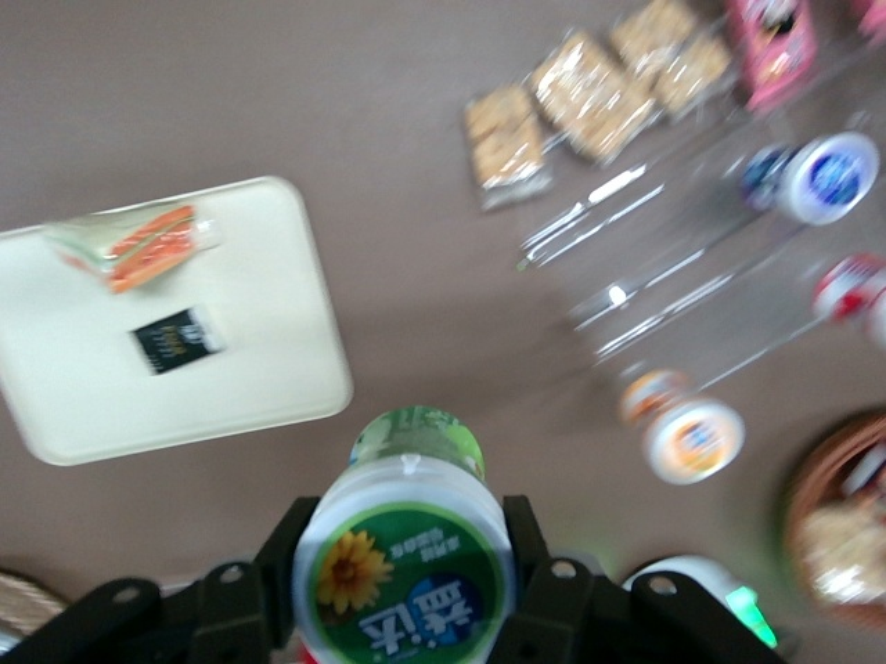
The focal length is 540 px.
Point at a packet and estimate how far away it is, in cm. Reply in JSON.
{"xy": [172, 339], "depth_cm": 57.5}
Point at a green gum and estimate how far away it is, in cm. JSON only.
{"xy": [403, 549], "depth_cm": 12.0}
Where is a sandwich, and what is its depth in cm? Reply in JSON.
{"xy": [139, 242], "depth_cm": 48.7}
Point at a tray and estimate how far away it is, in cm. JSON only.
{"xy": [248, 318], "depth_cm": 58.0}
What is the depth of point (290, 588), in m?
0.12
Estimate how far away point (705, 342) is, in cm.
59.1
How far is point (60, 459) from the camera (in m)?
0.62
